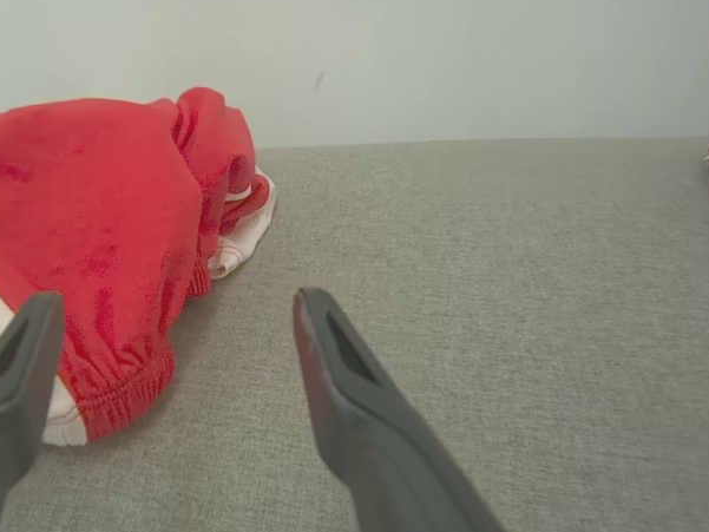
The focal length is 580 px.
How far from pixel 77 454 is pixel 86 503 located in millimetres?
19

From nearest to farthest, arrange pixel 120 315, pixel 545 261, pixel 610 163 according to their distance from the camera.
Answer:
pixel 120 315
pixel 545 261
pixel 610 163

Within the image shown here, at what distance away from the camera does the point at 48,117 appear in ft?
0.655

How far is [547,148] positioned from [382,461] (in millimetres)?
345

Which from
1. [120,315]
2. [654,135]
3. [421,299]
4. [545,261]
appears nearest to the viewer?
[120,315]

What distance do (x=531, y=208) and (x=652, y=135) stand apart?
0.300 metres

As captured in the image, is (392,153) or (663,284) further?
(392,153)

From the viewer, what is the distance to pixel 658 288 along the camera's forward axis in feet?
0.845

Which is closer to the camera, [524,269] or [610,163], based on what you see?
[524,269]

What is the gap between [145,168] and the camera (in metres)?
0.200

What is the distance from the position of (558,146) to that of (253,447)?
28.6 centimetres

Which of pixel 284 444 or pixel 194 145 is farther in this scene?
pixel 194 145

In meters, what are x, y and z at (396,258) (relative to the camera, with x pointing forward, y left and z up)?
(0.273, -0.018, 0.003)

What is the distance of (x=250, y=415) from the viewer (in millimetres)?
195

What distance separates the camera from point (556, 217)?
30.5 centimetres

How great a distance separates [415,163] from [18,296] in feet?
0.869

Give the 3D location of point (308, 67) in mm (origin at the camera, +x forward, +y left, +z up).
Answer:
(537, 42, 180)

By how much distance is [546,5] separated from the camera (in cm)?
50.8

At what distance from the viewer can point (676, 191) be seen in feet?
1.083

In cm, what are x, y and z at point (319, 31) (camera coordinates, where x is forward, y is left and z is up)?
(52.1, 3.1, 20.5)

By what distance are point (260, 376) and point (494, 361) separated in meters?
0.082

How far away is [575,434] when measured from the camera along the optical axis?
196 millimetres

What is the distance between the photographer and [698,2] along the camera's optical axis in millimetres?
505
